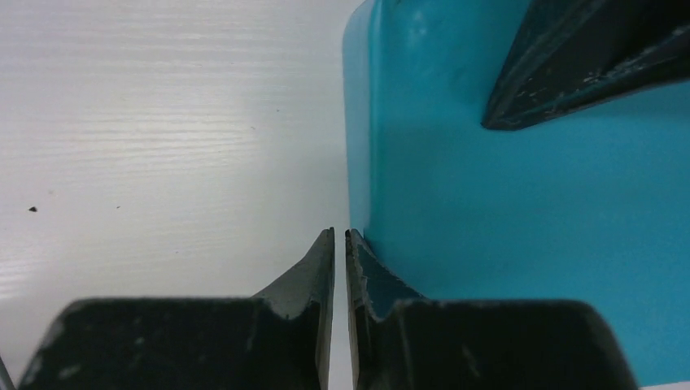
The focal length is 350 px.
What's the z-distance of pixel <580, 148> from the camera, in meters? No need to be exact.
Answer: 0.13 meters
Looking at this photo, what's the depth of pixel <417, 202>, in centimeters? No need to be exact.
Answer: 13 centimeters
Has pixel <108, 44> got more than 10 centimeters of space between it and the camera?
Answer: yes
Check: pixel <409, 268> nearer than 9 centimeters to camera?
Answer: no
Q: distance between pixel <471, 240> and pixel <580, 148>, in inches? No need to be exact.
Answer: 2 inches
